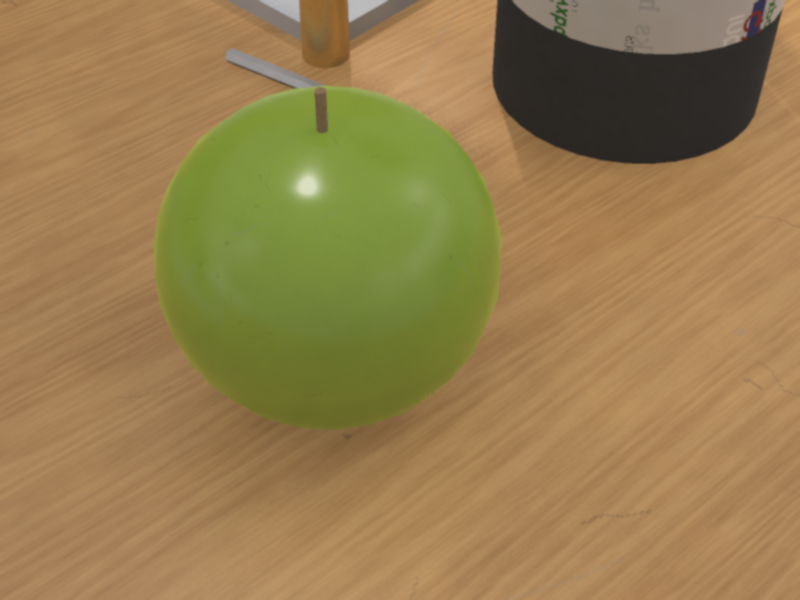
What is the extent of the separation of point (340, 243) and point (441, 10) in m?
0.210

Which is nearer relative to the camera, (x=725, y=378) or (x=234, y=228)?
(x=234, y=228)

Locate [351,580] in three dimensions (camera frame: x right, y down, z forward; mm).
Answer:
(-11, 62, 269)

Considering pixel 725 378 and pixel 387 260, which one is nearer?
pixel 387 260

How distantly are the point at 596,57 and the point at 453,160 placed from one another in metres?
0.101

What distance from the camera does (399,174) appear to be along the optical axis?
10.09 inches

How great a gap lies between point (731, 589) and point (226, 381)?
0.121 m

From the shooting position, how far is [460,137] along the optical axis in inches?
15.04

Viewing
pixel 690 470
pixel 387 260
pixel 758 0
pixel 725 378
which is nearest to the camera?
pixel 387 260

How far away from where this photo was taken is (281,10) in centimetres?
42.0

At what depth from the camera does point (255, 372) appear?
260 mm

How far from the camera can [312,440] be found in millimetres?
297

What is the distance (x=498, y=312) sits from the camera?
1.076 ft

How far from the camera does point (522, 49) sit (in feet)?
1.209

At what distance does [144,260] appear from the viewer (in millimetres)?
342

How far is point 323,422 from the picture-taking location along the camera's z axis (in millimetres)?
272

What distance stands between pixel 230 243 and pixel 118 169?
0.132 metres

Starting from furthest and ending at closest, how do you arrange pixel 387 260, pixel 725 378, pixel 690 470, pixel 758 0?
pixel 758 0, pixel 725 378, pixel 690 470, pixel 387 260

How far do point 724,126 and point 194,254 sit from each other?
0.189 metres

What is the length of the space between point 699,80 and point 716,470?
12.3 cm

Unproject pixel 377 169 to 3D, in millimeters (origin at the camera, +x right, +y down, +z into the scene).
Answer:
(-5, -27, 255)

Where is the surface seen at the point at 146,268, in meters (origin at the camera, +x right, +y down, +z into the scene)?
(-0.071, -0.009, 0.340)
